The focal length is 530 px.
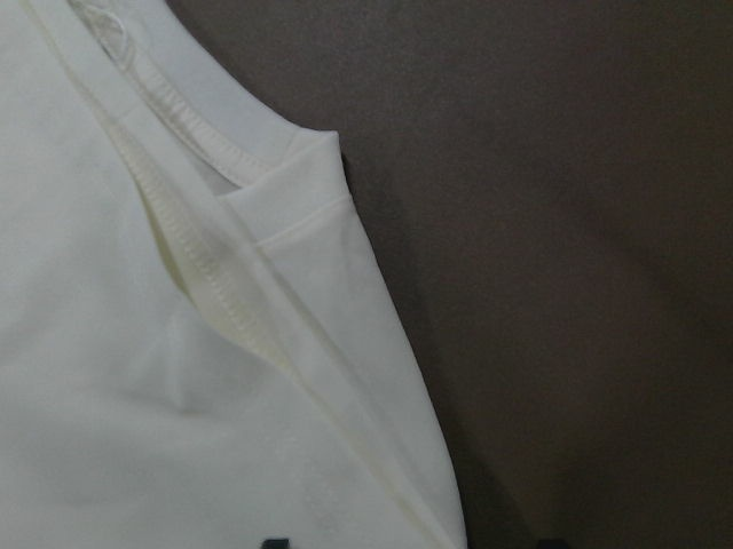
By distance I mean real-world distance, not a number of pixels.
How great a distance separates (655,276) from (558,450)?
0.197ft

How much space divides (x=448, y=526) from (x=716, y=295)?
0.105 m

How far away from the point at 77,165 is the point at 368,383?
130 mm

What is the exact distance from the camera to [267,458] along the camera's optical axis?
0.167 meters

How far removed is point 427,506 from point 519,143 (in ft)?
0.381

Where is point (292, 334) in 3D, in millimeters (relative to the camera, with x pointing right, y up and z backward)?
(-24, -20, -168)

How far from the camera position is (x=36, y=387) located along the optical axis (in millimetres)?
183

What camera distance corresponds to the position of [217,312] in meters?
0.173

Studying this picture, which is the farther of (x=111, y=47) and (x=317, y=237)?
(x=111, y=47)

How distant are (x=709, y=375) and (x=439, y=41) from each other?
0.135m

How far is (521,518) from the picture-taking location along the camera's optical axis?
156mm

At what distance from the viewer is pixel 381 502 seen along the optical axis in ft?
0.520

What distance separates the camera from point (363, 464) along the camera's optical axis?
0.527 ft

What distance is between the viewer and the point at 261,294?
17.1 centimetres

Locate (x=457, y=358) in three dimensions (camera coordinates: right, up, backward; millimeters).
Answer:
(28, -27, -165)

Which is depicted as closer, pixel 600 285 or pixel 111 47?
pixel 600 285

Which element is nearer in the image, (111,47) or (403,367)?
(403,367)

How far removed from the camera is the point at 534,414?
160 millimetres

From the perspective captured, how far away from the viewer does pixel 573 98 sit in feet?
0.562

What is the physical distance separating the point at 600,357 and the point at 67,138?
19.7 cm

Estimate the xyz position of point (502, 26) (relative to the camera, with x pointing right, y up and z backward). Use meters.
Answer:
(0.045, 0.083, -0.178)
